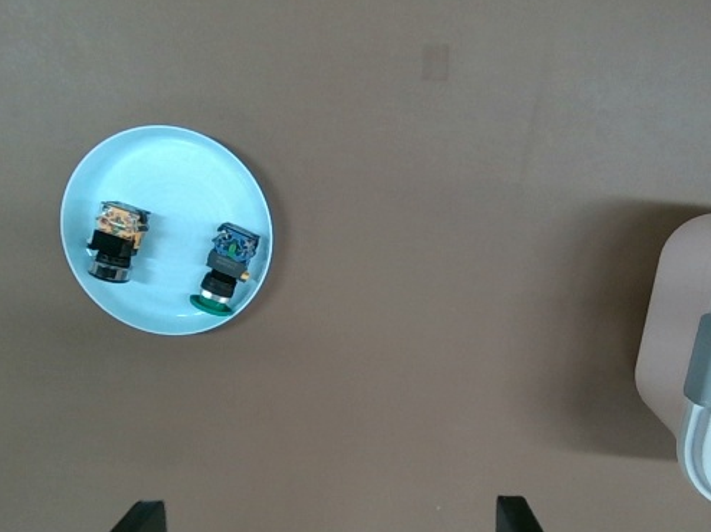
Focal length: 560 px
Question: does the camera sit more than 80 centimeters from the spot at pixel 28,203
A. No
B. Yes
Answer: A

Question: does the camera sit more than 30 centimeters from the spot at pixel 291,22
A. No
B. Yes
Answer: B

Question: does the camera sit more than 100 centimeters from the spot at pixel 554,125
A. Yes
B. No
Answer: B

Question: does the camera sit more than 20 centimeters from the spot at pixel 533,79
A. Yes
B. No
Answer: A

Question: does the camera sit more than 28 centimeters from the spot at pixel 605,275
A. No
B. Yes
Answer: B

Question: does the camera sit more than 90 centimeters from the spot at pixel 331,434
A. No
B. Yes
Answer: A

